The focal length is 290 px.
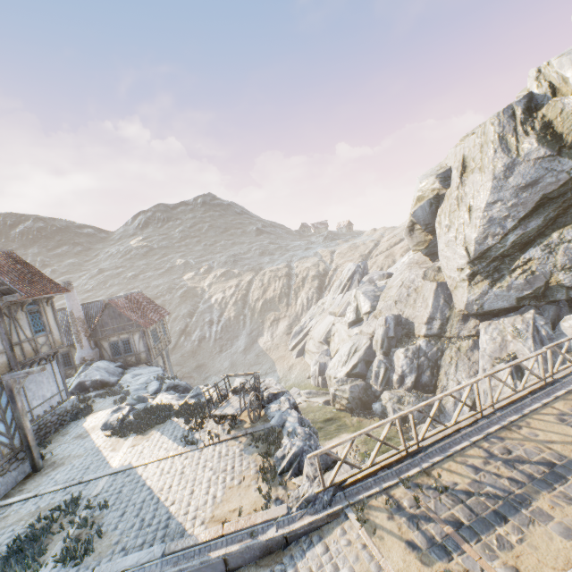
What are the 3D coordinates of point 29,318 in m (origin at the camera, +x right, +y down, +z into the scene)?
(-12.80, 1.63, 14.25)

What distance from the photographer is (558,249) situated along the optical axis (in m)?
17.5

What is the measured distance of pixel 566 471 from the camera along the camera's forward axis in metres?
6.61

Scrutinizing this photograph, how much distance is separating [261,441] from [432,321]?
20835 millimetres

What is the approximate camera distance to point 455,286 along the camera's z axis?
24422 mm

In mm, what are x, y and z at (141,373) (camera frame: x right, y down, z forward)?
(-10386, 6270, 20578)

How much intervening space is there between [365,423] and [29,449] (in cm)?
2117

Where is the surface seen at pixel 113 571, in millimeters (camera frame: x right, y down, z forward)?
(-3959, 6537, 6547)

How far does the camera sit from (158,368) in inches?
859

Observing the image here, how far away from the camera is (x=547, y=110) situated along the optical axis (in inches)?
704

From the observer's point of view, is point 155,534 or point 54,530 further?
point 54,530

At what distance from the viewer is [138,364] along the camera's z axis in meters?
24.3

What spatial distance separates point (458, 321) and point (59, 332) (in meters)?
28.4

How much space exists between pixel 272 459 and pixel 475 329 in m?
20.7

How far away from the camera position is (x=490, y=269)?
20.7 m

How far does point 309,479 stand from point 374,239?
6625 centimetres

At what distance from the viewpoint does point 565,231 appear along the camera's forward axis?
56.1 ft

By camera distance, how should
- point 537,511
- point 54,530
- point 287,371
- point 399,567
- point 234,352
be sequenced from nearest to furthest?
point 399,567 → point 537,511 → point 54,530 → point 287,371 → point 234,352

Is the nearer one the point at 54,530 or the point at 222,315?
the point at 54,530

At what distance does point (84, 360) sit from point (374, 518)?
24406 mm

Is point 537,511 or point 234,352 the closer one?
point 537,511

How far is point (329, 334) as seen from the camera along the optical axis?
38062 millimetres

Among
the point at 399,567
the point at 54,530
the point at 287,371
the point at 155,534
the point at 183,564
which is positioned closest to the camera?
the point at 399,567
